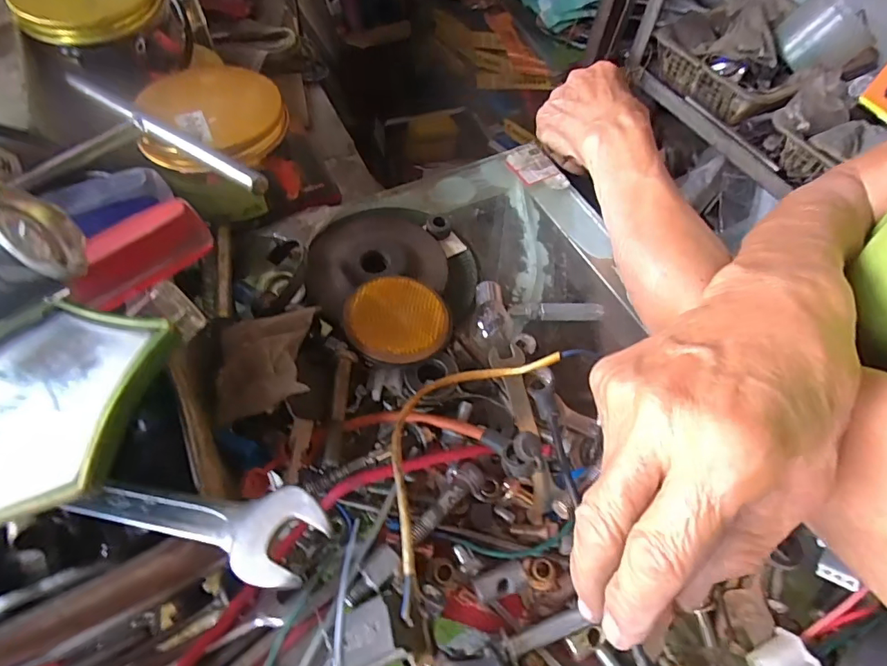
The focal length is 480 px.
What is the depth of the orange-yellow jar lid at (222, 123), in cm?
28.2
